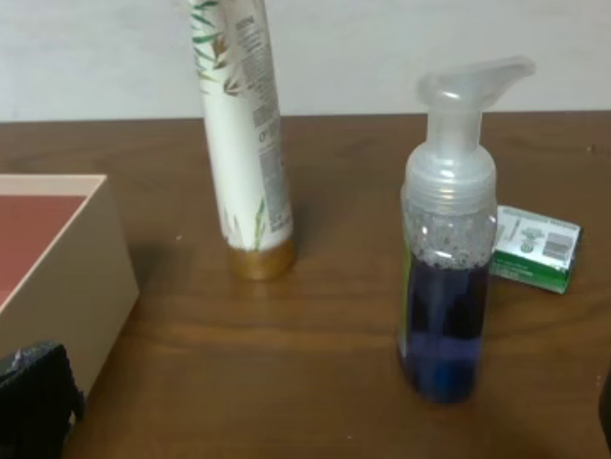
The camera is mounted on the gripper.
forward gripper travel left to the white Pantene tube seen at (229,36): 9.1 in
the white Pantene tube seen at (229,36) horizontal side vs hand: left
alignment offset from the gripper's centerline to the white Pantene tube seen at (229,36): left 2.2 in and up 0.9 in
